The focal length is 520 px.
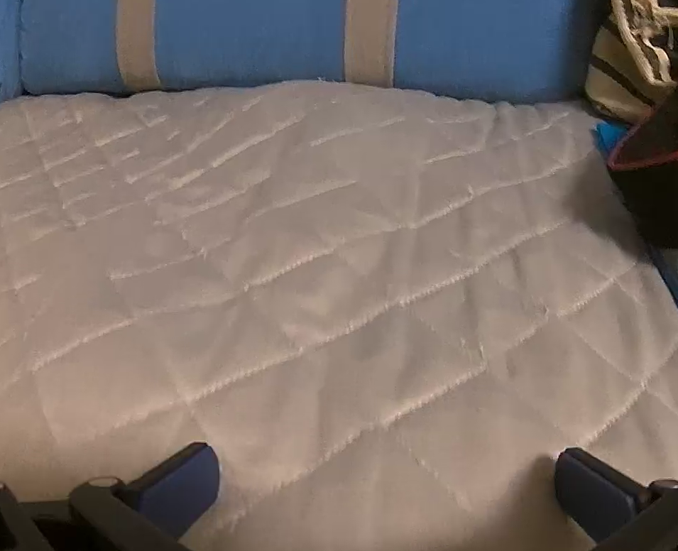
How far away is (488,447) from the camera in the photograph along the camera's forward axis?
0.15 meters

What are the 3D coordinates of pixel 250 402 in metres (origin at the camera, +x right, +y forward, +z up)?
(-0.028, 0.163, -0.040)

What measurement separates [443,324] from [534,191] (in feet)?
0.43

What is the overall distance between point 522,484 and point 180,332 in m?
0.13

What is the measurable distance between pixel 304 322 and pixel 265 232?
0.07 m

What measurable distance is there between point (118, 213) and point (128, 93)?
0.832 feet

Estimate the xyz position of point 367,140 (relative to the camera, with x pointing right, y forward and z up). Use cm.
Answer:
(1.6, 31.1, 8.1)

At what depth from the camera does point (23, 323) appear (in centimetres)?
20.2

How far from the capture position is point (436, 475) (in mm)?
140

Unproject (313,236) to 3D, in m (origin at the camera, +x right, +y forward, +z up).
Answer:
(-0.012, 0.240, 0.018)

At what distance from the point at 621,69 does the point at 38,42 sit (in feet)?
1.79

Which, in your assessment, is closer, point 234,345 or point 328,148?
point 234,345

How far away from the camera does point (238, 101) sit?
373 mm

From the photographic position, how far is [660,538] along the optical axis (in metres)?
0.06

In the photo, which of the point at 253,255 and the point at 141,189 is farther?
the point at 141,189

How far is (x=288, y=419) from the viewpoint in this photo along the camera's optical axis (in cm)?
15.7

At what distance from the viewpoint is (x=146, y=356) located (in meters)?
0.18

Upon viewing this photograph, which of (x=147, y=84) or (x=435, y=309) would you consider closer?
(x=435, y=309)

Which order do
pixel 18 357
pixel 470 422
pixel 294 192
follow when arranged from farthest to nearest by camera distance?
pixel 294 192
pixel 18 357
pixel 470 422

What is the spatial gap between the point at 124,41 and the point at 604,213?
42.5 cm

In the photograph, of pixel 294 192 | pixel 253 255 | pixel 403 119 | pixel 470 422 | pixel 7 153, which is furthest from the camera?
pixel 7 153

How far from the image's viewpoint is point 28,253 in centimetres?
25.4

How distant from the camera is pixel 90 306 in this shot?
0.675 feet
